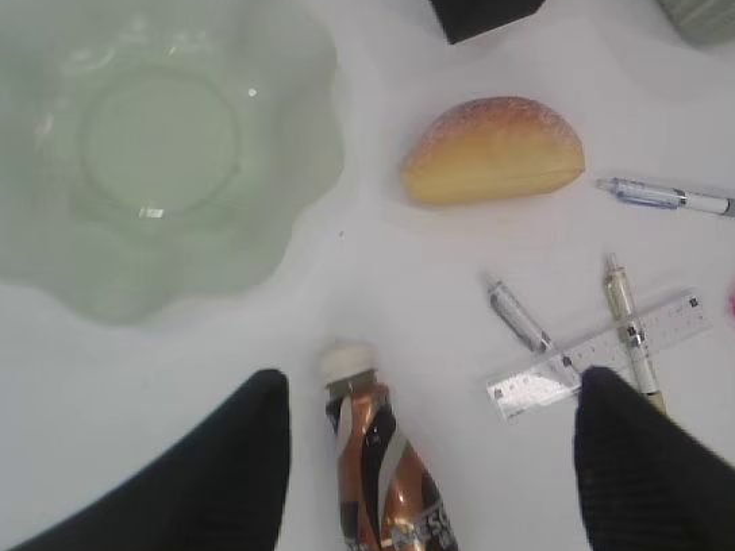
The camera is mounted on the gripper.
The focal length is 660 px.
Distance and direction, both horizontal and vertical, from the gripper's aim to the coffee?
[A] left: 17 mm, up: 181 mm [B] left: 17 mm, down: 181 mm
B
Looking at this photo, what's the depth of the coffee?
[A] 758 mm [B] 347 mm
B
